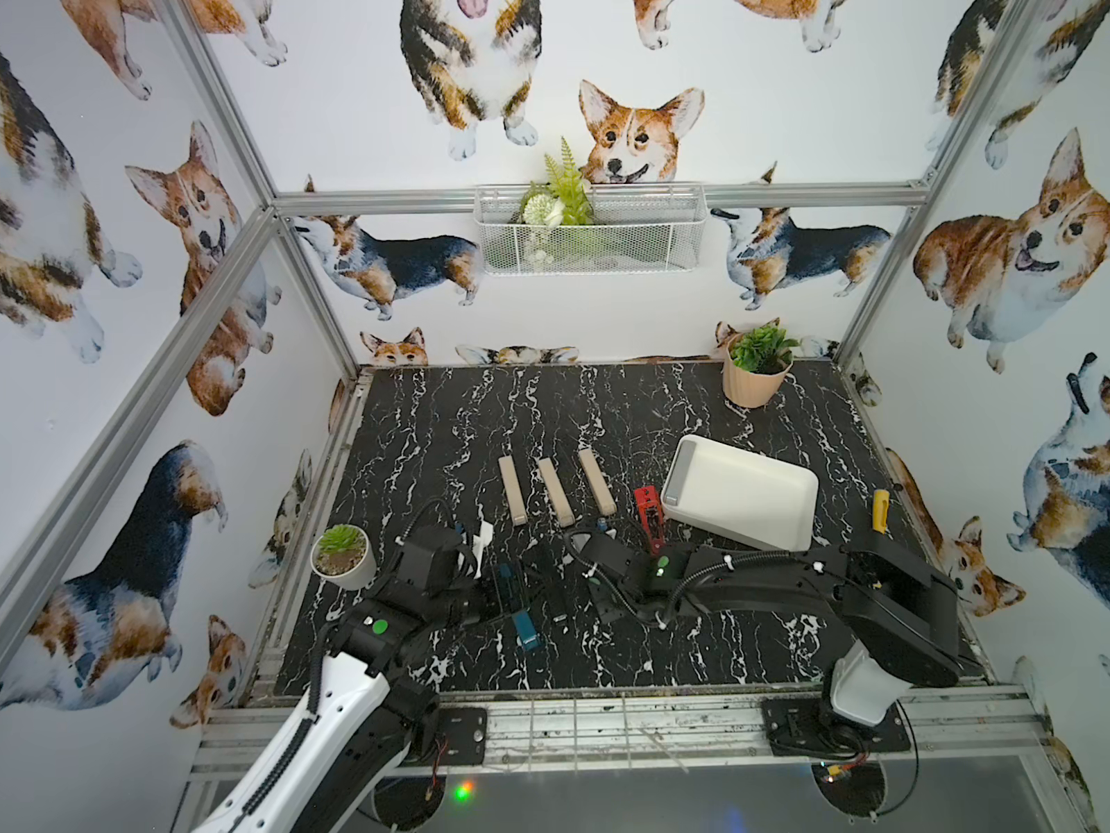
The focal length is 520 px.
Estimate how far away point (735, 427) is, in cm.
112.6
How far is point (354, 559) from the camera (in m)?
0.85
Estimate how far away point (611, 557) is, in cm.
65.9
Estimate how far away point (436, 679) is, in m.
0.81
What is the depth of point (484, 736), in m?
0.75
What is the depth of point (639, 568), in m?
0.67
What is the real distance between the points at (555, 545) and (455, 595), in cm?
32.1
